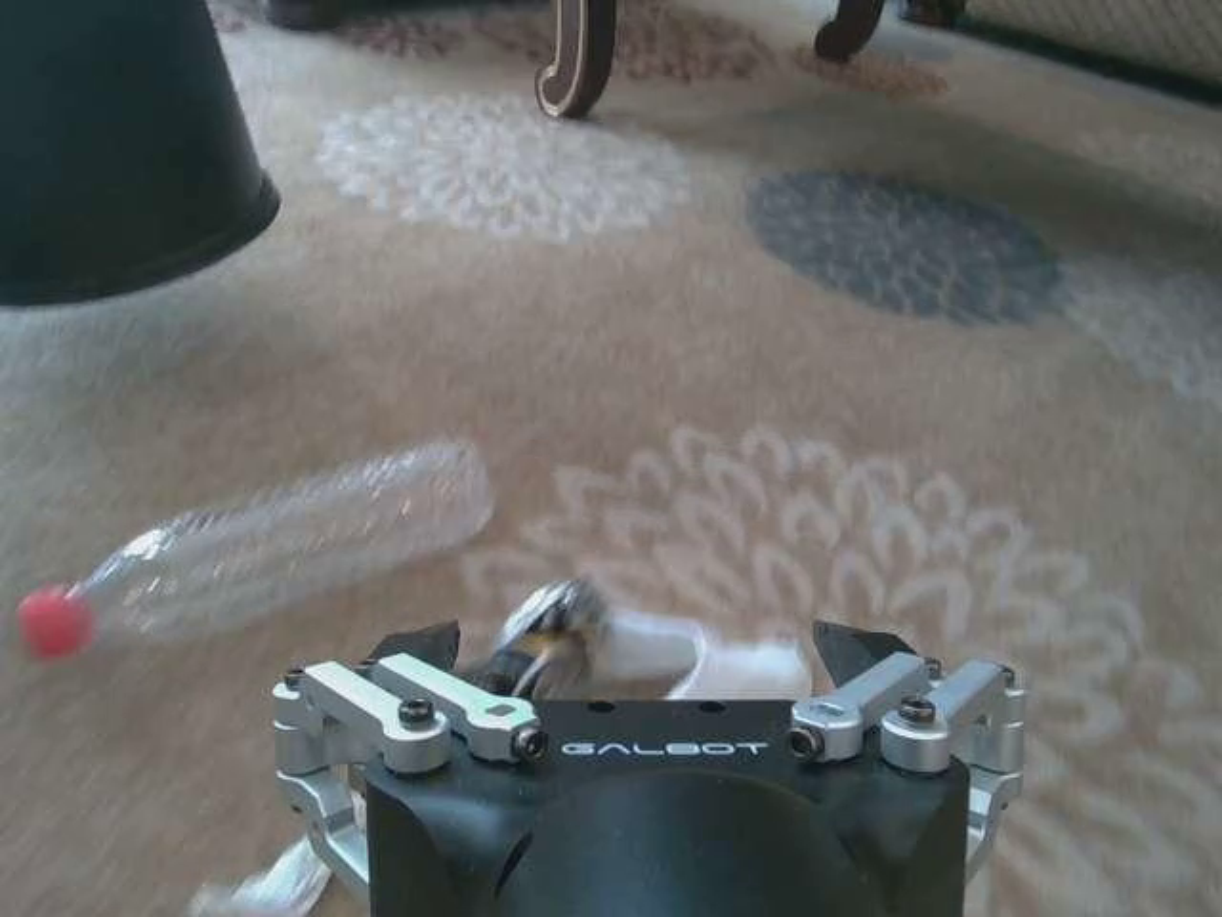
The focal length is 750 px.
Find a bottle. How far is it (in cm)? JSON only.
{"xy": [289, 545], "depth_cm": 38.0}
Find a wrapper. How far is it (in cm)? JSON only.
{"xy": [556, 627], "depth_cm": 34.5}
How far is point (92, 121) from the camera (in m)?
0.409
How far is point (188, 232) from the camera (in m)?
0.470
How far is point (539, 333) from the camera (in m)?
0.624
